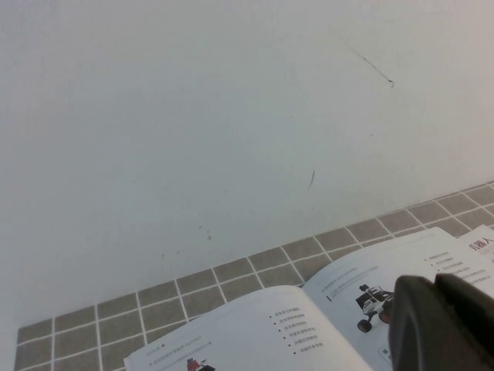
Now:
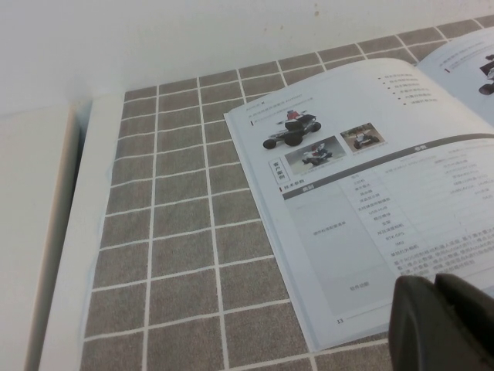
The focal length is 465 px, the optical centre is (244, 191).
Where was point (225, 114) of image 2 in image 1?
[125, 360]
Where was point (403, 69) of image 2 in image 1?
[290, 300]
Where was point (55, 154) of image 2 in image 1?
out of view
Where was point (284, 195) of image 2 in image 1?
out of view
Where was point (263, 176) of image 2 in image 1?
out of view
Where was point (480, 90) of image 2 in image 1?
[358, 326]
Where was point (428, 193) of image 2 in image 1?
out of view
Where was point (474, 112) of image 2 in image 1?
[355, 355]
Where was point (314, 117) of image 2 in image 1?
[214, 370]
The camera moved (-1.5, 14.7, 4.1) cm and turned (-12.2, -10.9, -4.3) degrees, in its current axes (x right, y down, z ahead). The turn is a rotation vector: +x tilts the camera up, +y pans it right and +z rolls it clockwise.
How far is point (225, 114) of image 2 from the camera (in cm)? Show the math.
Match in image 1: (125, 360)
Lens distortion: small
With the camera's turn undone = (125, 360) rotated by (12.2, 10.9, 4.3) degrees = (212, 246)
Parallax in y = 246 - 114 = 132 px
Pixels from centre = 246 - 191 = 55 px
Depth = (focal length · move down - pixels from centre · move ahead) / parallax = (465 · 14.7 - 55 · 4.1) / 132 = (6835.5 - 225.5) / 132 = 6610 / 132 = 50.1 cm
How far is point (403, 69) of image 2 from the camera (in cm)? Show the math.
Match in image 1: (290, 300)
Lens distortion: small
With the camera's turn undone = (290, 300) rotated by (12.2, 10.9, 4.3) degrees = (375, 207)
Parallax in y = 207 - 69 = 138 px
Pixels from centre = 207 - 191 = 16 px
Depth = (focal length · move down - pixels from centre · move ahead) / parallax = (465 · 14.7 - 16 · 4.1) / 138 = (6835.5 - 65.6) / 138 = 6769.9 / 138 = 49.1 cm
